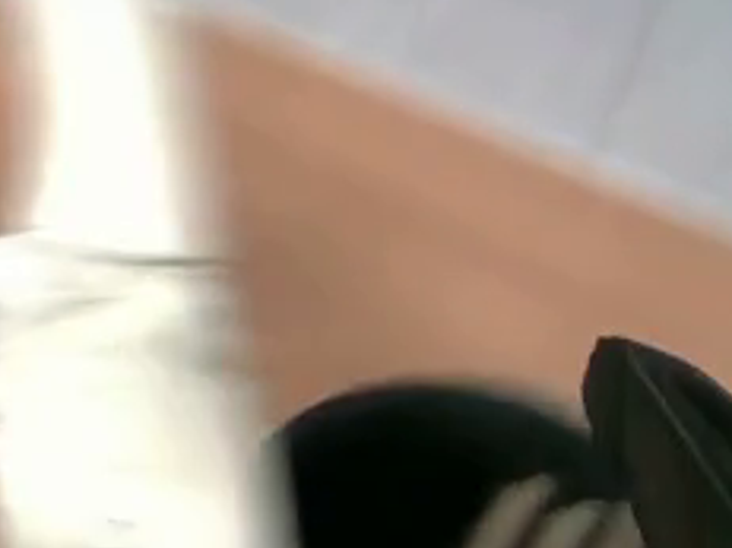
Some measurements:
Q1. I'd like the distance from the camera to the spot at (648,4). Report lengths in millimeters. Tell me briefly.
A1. The spot at (648,4) is at a depth of 673 mm.

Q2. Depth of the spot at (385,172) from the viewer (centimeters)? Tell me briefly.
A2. The spot at (385,172) appears at a camera distance of 78.7 cm.

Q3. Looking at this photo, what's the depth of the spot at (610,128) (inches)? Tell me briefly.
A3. The depth of the spot at (610,128) is 28.7 in.

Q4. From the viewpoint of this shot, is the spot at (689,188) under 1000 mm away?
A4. yes

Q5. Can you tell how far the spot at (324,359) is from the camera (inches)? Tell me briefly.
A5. Along the camera's viewing axis, the spot at (324,359) is 25.4 in out.

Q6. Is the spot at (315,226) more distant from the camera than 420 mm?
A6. yes

